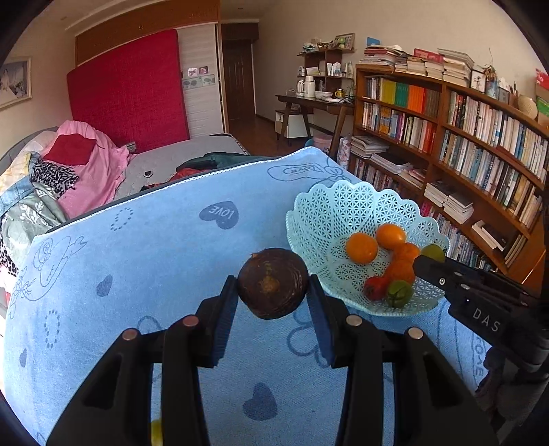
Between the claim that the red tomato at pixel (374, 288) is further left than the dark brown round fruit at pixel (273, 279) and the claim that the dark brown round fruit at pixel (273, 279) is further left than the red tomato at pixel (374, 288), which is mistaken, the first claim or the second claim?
the first claim
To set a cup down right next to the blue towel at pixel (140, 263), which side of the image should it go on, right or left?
left
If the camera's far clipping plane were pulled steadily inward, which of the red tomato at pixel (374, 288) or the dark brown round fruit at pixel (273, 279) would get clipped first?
the red tomato
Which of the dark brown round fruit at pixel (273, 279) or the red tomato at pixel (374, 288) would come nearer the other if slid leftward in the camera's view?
the red tomato
